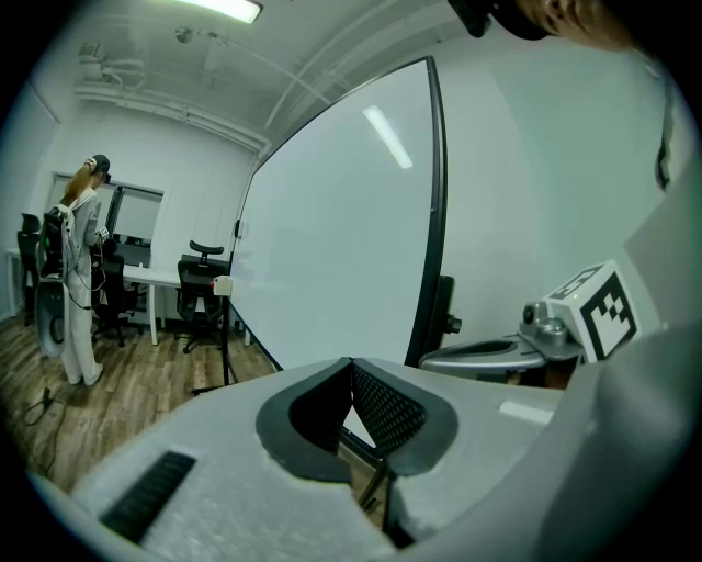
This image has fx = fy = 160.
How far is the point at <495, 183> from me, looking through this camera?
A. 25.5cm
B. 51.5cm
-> B
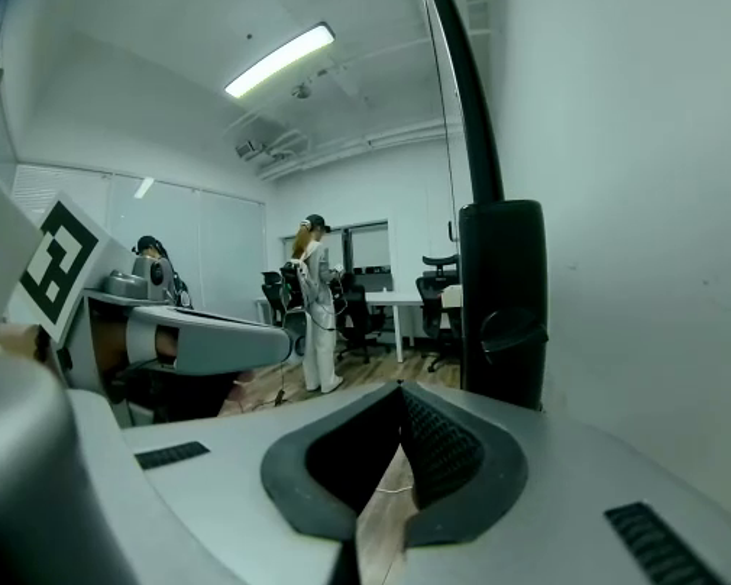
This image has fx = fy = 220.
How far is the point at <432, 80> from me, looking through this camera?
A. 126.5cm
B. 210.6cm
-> B
